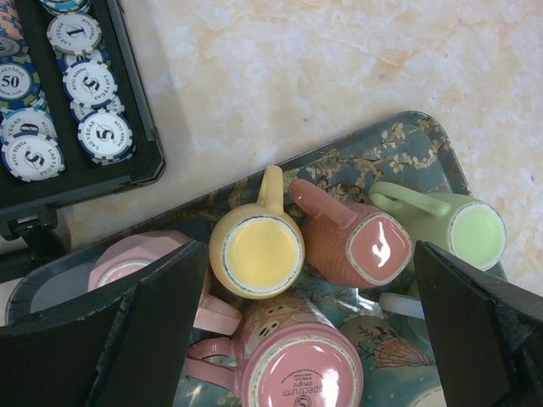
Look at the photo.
Pulling the green mug near column 446, row 220 toward the side edge of the photo it's farthest from: left or right?
(A) right
(B) left
-> (B)
After turning this image a quarter turn clockwise, is the handle near column 316, row 203 below or above the green mug near column 446, row 220?
(A) above
(B) below
-> (A)
A caption banner slides in from one edge of the photo. From which edge, top or bottom, must it come to cover the green mug near column 446, row 220 before the salmon mug near column 296, row 369?
(A) bottom
(B) top
-> (B)
